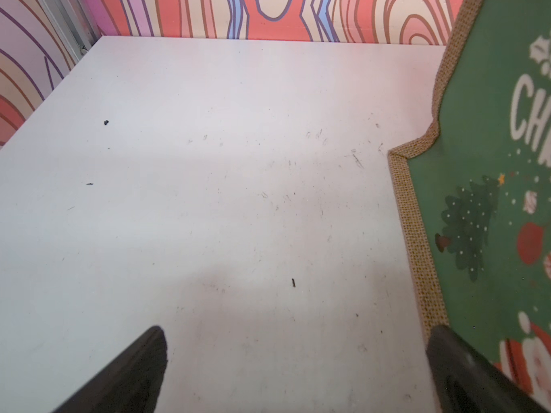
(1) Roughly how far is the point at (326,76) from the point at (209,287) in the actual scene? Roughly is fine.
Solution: Roughly 0.25 metres
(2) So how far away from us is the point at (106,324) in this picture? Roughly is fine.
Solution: Roughly 0.16 metres
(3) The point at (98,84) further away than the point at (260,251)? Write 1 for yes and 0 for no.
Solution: 1
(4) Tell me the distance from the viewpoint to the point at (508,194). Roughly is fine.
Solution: Roughly 0.12 metres
